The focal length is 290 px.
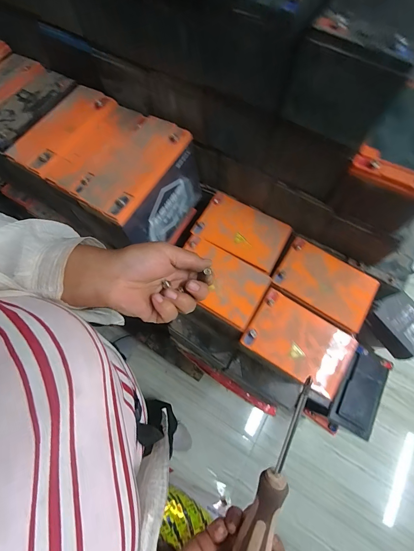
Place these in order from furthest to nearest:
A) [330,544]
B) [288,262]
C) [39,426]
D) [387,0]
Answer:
[330,544] > [288,262] > [387,0] > [39,426]

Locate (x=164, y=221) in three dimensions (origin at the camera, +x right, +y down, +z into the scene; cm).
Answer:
(-7.3, -9.4, 48.7)

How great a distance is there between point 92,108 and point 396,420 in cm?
163.4

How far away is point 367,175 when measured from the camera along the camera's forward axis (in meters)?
0.330

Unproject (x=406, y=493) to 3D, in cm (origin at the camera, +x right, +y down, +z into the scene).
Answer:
(85.4, 92.0, 132.9)

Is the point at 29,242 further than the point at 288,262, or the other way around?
the point at 288,262

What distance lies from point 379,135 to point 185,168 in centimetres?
27.3

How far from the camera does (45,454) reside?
203mm

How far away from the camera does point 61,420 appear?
219 mm

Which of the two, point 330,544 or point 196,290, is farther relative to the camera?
point 330,544

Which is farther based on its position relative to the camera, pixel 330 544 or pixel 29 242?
pixel 330 544

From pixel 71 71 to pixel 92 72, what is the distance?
5.9 centimetres

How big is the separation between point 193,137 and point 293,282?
0.285 metres

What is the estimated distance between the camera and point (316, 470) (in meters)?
1.279

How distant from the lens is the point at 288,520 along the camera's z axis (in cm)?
120.4

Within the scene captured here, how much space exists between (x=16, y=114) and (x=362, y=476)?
1.619 m

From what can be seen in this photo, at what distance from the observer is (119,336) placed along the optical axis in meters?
1.357

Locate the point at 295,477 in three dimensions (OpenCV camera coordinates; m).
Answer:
(0.364, 0.821, 1.275)

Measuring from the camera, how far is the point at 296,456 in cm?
130.9

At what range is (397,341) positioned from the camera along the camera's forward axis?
0.801 meters

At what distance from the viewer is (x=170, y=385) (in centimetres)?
140.7

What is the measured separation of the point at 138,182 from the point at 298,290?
0.983ft

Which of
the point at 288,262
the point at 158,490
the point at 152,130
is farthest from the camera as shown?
the point at 288,262
